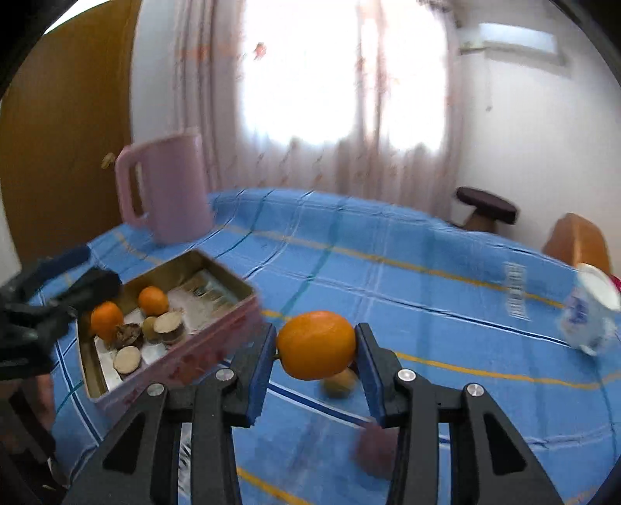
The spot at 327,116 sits 112.3 centimeters from the camera.
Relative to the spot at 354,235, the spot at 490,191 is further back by 139.3 centimeters.
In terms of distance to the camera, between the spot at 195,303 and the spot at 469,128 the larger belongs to the spot at 469,128.
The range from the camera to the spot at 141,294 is 23.7 centimeters.
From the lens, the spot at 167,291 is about 29.1 centimeters away.
